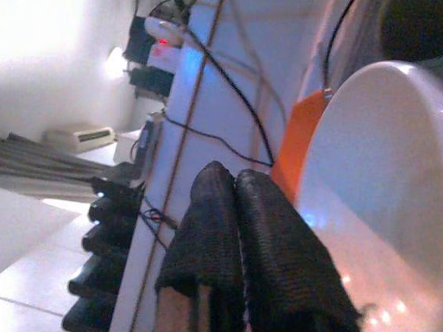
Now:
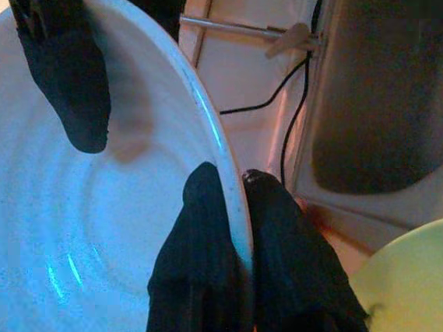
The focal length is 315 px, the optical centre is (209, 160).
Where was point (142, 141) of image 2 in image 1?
out of view
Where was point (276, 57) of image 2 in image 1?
out of view
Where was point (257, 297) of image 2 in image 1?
on the gripper
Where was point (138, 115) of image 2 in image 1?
out of view
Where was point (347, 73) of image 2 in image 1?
out of view
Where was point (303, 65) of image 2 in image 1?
out of view
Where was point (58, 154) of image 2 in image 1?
out of view
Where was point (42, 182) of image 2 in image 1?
out of view
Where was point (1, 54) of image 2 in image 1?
out of view
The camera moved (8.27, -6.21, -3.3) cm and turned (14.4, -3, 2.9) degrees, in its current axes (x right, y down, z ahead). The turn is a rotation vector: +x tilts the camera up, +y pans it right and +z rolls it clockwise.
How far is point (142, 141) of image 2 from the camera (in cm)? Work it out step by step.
In image 1: out of view, so can't triangulate
Depth ≈ 13.1 cm
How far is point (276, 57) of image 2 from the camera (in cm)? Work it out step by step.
In image 1: out of view, so can't triangulate
Depth ≈ 53.9 cm
